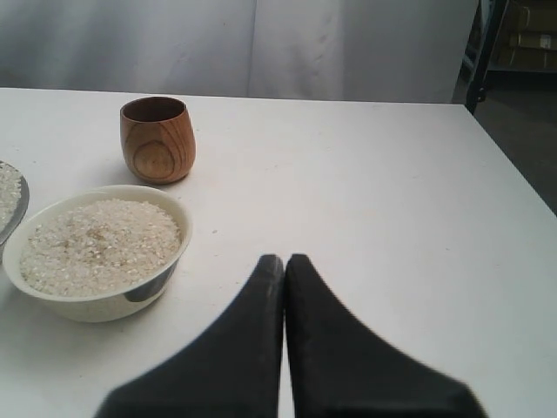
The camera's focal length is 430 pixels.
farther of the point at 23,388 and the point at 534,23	The point at 534,23
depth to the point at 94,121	0.588 m
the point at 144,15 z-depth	0.801 m
